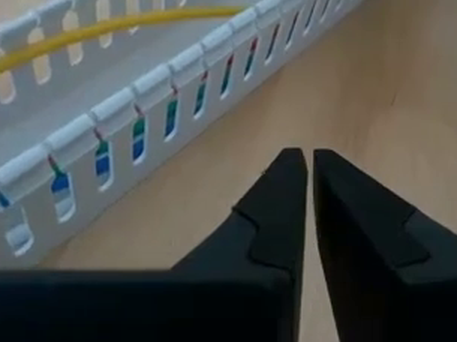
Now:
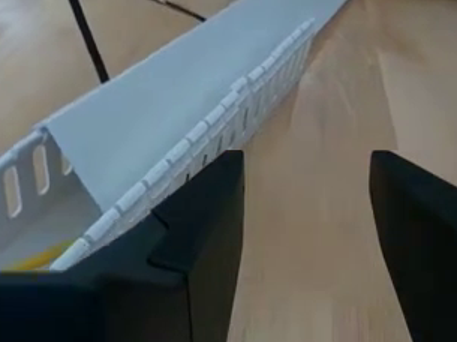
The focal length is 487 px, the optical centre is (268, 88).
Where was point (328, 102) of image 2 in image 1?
out of view
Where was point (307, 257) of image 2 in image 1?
[450, 60]
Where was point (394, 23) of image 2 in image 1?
out of view
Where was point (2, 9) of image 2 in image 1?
out of view
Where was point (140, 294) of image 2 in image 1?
on the gripper
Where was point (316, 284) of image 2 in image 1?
out of view
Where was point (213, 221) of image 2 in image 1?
on the gripper
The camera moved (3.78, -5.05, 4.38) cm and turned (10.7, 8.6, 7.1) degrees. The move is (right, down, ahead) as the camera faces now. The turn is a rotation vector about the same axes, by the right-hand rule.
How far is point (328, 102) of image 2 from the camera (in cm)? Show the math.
In image 1: out of view, so can't triangulate
Estimated depth: about 31.9 cm
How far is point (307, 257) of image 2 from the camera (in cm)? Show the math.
In image 1: (450, 60)
Lens distortion: small
Without the rotation = (450, 60) rotated by (-10.7, -8.6, -7.1) degrees = (372, 133)
Parallax in y = 133 - 257 = -124 px
Pixels from centre = 133 - 88 = 45 px
Depth = (focal length * move down - pixels from centre * move ahead) / parallax = (487 * (-5.05) - 45 * 4.38) / (-124) = (-2459.35 - 197.1) / (-124) = -2656.45 / (-124) = 21.4 cm
